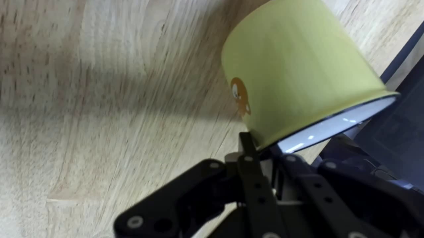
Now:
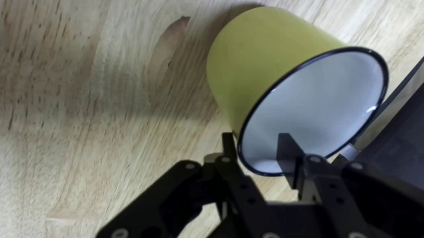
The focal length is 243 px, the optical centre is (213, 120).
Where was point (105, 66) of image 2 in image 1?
[95, 31]
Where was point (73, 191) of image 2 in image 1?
[72, 169]
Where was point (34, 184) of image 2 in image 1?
[31, 164]
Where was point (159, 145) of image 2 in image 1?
[157, 119]
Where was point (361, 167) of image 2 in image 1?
on the gripper
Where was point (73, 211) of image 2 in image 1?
[74, 191]
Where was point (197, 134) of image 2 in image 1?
[196, 105]
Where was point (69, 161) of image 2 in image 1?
[65, 137]
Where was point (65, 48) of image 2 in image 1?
[50, 11]
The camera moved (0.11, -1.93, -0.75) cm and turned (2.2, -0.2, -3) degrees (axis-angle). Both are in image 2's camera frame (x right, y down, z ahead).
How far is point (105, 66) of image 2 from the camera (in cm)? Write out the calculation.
Match in image 1: (95, 31)
Lens distortion: small
Without the rotation = (95, 31) rotated by (-2.2, 0.2, 3) degrees = (102, 36)
Shift in y = 36 - 66 = -30 px
Pixels from centre = 36 - 120 = -84 px
Depth = (focal length × move down - pixels from centre × move ahead) / shift = (243 × (-1.93) - (-84) × (-0.75)) / (-30) = (-468.99 - 63) / (-30) = -531.99 / (-30) = 17.7 cm
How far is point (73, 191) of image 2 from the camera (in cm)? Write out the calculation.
Match in image 1: (72, 169)
Lens distortion: small
Without the rotation = (72, 169) rotated by (-2.2, 0.2, 3) degrees = (69, 171)
Shift in y = 171 - 191 = -20 px
Pixels from centre = 171 - 120 = 51 px
Depth = (focal length × move down - pixels from centre × move ahead) / shift = (243 × (-1.93) - 51 × (-0.75)) / (-20) = (-468.99 - (-38.25)) / (-20) = -430.74 / (-20) = 21.5 cm
